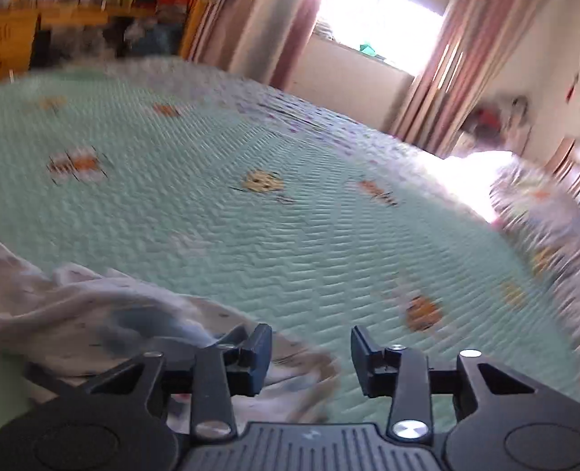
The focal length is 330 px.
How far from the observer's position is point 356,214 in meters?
0.696

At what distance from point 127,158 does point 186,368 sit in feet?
1.999

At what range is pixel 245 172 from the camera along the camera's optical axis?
27.30 inches

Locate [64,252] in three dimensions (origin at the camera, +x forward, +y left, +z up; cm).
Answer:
(33.5, 26.9, -1.7)

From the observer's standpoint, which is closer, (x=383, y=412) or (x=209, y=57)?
(x=383, y=412)

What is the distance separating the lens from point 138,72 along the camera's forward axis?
1354 mm

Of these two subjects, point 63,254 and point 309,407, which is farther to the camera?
point 63,254

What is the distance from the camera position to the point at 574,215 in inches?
27.87

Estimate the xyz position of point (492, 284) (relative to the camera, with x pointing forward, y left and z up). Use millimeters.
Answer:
(634, -441, -104)

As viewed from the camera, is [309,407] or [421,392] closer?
[421,392]

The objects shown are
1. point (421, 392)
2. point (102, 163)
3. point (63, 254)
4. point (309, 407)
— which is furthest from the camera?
point (102, 163)

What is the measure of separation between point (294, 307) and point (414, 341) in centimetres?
16.7

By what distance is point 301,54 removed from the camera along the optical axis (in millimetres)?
2275

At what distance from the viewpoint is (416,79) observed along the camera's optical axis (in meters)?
2.162

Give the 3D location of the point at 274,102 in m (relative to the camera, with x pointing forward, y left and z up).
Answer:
(1.527, 0.080, 0.635)

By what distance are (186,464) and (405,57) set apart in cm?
328.3

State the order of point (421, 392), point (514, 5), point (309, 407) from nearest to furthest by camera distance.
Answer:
1. point (421, 392)
2. point (309, 407)
3. point (514, 5)

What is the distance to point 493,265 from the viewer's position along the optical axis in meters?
0.721

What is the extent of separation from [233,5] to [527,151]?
234.6 cm

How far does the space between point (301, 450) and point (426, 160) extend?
175.7cm

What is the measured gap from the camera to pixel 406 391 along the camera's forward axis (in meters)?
0.068

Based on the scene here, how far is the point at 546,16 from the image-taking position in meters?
1.654

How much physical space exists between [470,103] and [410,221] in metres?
1.890
